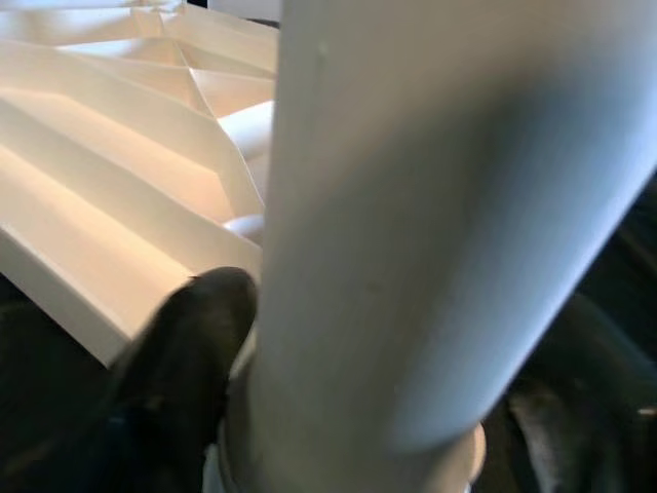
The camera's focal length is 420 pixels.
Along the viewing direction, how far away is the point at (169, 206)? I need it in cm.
14.9 centimeters
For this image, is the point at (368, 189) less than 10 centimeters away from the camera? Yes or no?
yes
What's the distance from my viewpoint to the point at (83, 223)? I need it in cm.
14.8 centimeters
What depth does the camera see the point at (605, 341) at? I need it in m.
0.060 meters
